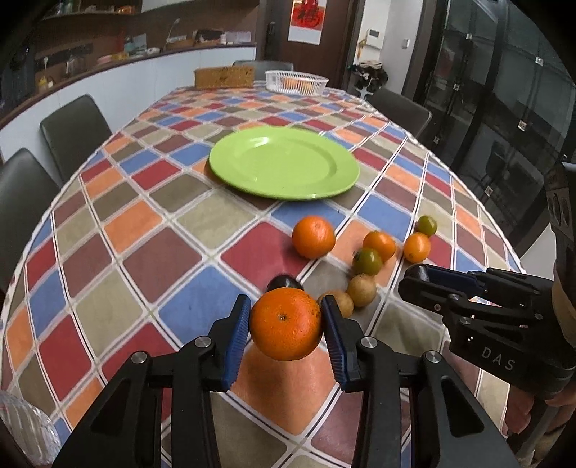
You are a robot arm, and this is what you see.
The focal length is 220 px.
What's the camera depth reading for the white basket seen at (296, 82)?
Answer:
26.2 in.
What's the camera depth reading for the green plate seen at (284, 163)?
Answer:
12.3 in.
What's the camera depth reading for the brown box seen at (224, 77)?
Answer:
27.3 in.
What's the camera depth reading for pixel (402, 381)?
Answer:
2.5 in.
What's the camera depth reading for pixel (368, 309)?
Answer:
7.1 in.
